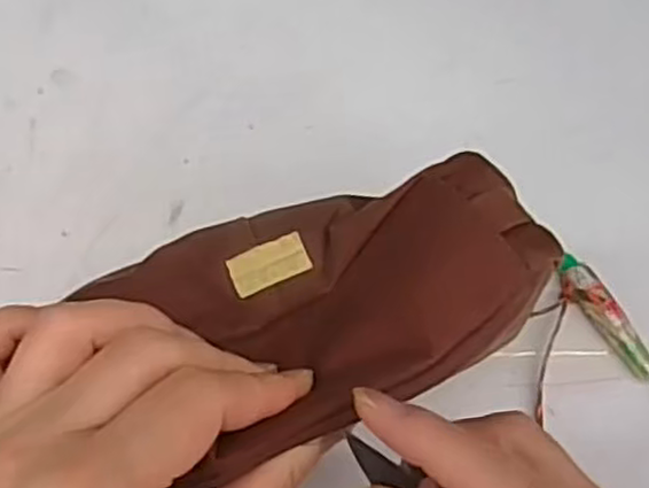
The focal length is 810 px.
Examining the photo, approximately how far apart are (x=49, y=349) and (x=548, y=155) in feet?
0.97

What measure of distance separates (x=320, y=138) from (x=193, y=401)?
0.24 metres

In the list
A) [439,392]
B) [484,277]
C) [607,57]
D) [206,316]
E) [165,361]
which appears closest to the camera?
[165,361]

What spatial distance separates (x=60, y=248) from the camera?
385mm

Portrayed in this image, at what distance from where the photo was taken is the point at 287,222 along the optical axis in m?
0.29

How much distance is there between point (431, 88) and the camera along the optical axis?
0.44m

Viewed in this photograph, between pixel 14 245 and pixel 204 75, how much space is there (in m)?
0.14

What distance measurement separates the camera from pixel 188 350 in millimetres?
229

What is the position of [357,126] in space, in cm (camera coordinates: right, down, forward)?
(1.7, -6.2, 43.2)

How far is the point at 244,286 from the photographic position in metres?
0.28

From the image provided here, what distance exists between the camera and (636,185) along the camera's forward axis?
42.8 cm

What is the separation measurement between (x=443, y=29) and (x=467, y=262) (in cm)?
25.9

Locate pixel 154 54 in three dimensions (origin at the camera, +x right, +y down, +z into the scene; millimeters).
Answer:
(-94, -104, 448)

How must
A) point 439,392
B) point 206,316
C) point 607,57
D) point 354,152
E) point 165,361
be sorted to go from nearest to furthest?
point 165,361 < point 206,316 < point 439,392 < point 354,152 < point 607,57

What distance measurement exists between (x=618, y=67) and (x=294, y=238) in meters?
0.27

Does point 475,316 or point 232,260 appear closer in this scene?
point 475,316

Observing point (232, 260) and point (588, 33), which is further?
point (588, 33)

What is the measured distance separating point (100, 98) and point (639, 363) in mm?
298

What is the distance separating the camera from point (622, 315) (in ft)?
1.21

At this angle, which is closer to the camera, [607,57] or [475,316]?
[475,316]

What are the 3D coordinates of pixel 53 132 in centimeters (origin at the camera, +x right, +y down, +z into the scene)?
(-13.9, -5.7, 41.8)

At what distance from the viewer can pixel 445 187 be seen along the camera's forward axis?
261mm

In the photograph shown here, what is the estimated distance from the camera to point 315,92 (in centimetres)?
44.4
